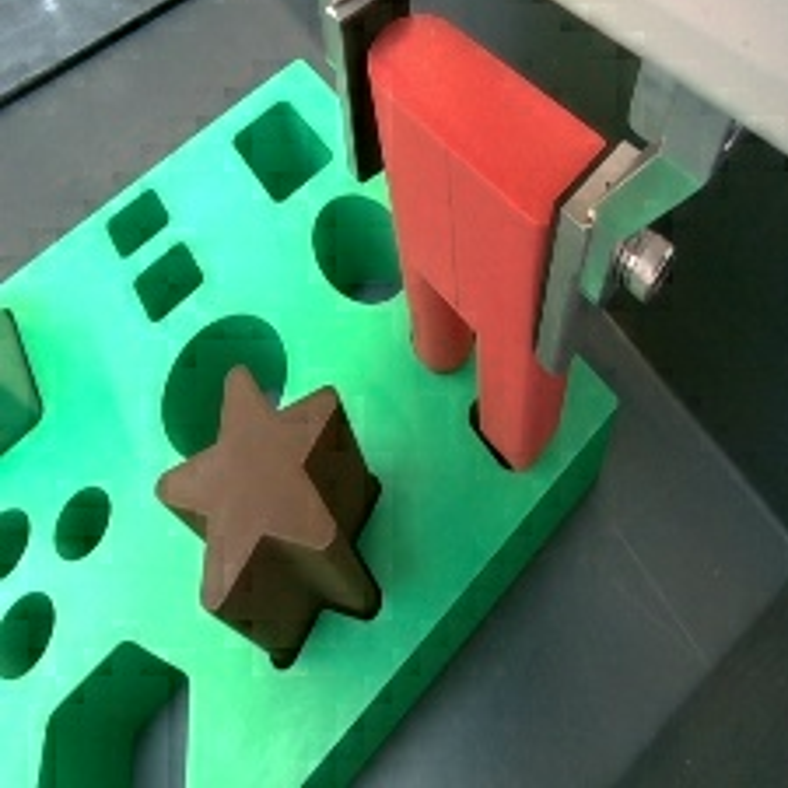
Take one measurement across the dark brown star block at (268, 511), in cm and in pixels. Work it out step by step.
Real size ≈ 5.3 cm
Edge pixels: (207, 540), (366, 468)
Size in pixels = sqrt((366 - 207)^2 + (540 - 468)^2) = 175 px
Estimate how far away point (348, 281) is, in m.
0.299
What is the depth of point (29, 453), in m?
0.221
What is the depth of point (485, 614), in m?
0.216
